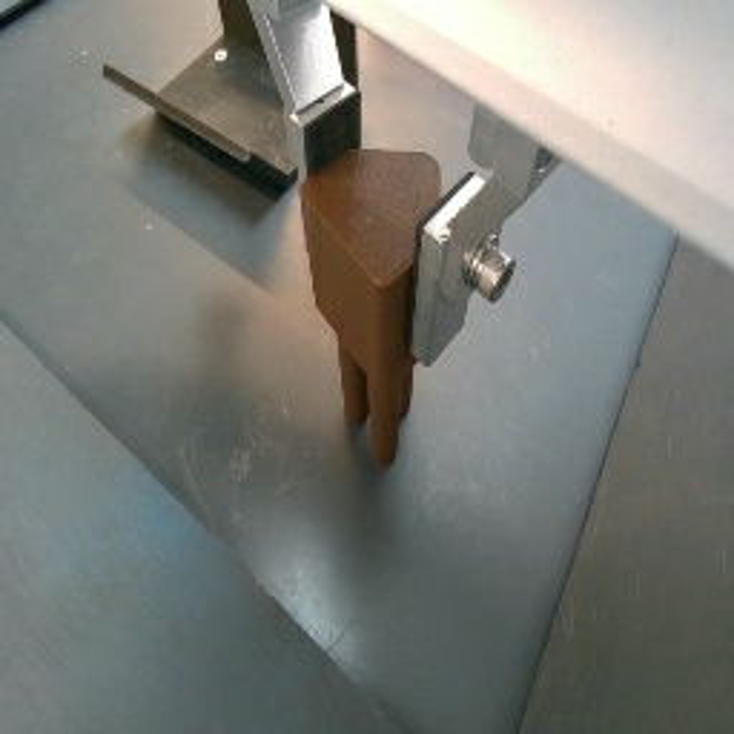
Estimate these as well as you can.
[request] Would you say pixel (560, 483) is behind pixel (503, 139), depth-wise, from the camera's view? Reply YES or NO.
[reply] YES.
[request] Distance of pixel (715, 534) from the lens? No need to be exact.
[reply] 15 cm.
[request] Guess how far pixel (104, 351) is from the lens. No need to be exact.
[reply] 23 cm.
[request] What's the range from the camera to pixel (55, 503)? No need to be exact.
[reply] 16 cm.
